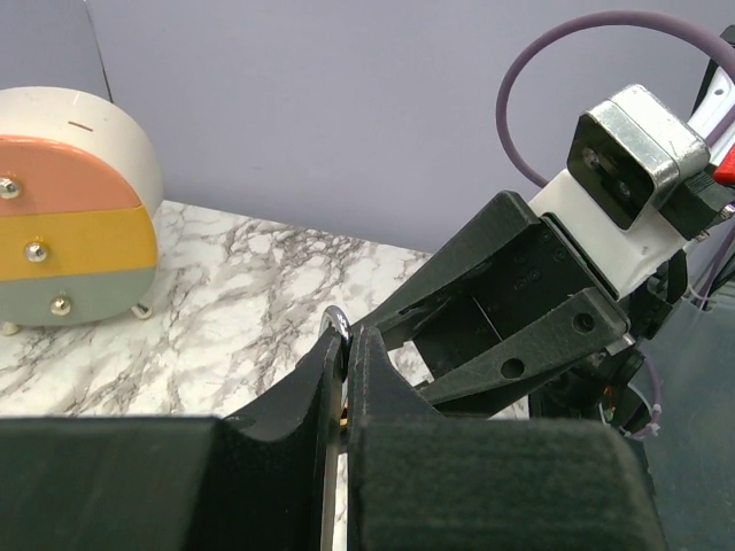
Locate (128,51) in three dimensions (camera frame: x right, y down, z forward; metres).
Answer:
(-0.395, -0.374, 0.722)

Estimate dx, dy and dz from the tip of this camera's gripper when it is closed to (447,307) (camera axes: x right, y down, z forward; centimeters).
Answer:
(4.6, -0.6, 8.0)

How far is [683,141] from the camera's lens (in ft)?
0.499

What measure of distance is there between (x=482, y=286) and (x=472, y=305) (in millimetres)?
12

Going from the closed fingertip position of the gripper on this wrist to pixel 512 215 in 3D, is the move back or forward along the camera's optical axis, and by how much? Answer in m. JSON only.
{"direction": "forward", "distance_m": 0.044}

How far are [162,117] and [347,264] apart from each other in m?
0.420

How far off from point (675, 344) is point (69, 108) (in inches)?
33.41

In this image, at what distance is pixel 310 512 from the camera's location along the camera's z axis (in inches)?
2.48

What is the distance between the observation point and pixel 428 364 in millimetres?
245

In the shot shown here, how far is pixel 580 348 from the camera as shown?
17.2 cm

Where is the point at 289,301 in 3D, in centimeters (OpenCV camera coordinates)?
(-11.8, 2.8, 65.0)

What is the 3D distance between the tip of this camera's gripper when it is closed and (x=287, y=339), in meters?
0.460

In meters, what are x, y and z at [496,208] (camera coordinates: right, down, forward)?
(0.055, -0.032, 0.197)

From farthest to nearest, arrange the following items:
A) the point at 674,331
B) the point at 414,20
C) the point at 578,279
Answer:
1. the point at 674,331
2. the point at 414,20
3. the point at 578,279

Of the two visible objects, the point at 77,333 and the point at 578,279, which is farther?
the point at 77,333

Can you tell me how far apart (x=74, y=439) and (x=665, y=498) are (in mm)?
588

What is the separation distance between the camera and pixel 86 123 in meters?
0.489

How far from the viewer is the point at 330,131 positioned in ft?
2.419

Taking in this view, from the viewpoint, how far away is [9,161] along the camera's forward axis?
42.4 centimetres

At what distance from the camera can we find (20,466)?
0.105 feet

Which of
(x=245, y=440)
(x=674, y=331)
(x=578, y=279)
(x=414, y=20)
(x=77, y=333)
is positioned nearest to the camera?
(x=245, y=440)

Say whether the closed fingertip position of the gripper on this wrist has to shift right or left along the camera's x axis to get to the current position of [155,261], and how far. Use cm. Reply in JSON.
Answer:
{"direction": "left", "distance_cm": 25.0}

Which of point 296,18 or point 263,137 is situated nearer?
point 296,18

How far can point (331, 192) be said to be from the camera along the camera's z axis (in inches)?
31.72

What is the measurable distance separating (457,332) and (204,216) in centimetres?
67.5

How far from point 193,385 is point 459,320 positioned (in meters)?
0.400

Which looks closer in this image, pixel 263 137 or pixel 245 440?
pixel 245 440
